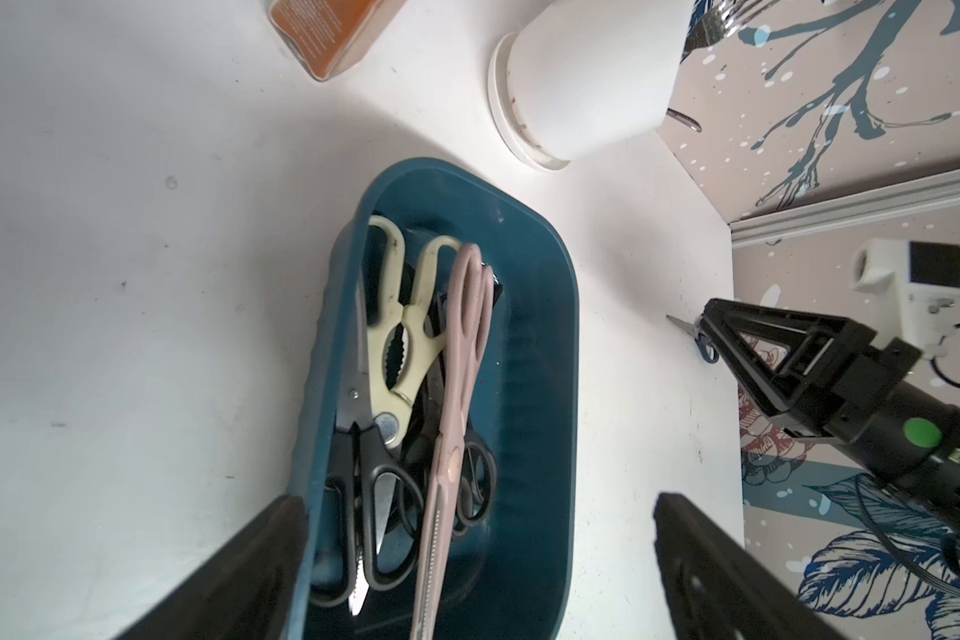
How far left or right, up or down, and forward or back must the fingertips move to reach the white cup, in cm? right: 7.2; up: 10.0; forward: 24.0
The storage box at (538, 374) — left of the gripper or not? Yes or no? No
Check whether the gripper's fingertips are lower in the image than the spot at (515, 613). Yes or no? No
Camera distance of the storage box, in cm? 27.2
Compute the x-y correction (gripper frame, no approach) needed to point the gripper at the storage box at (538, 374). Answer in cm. right: 4.0; down: 8.3
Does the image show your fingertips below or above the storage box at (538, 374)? Below
